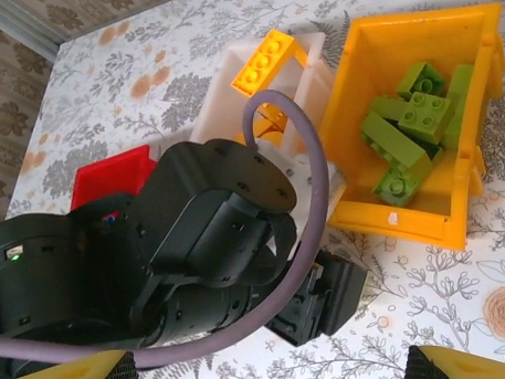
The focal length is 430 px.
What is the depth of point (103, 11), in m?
0.788
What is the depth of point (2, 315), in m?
0.177
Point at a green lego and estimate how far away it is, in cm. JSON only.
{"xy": [421, 77], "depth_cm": 38.3}
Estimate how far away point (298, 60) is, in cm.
38.4
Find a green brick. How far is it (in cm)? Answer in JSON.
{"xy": [425, 118], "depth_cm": 34.1}
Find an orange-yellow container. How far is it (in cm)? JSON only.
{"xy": [448, 38], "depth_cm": 35.1}
